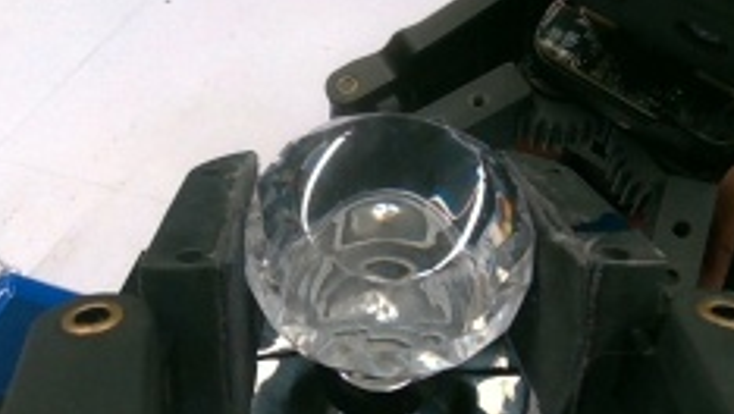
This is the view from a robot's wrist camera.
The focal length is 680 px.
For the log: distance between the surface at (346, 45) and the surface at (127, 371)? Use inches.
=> 13.5
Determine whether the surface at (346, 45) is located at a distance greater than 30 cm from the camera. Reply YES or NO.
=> YES
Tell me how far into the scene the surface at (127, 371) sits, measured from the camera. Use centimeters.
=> 6.7
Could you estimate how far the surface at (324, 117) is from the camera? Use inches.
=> 13.6
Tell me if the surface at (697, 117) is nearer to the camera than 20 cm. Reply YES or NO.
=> YES
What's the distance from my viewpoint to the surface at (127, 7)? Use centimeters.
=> 41.6
